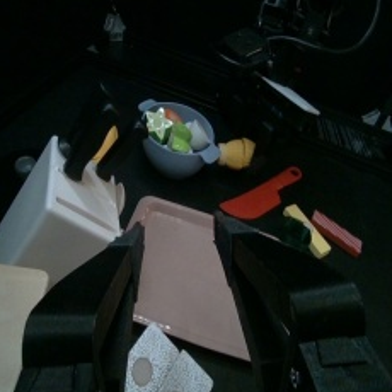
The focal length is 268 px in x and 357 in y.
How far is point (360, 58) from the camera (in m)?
0.729
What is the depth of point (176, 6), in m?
0.820
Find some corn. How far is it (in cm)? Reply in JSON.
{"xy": [239, 149], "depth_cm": 46.5}
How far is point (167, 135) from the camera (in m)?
0.463
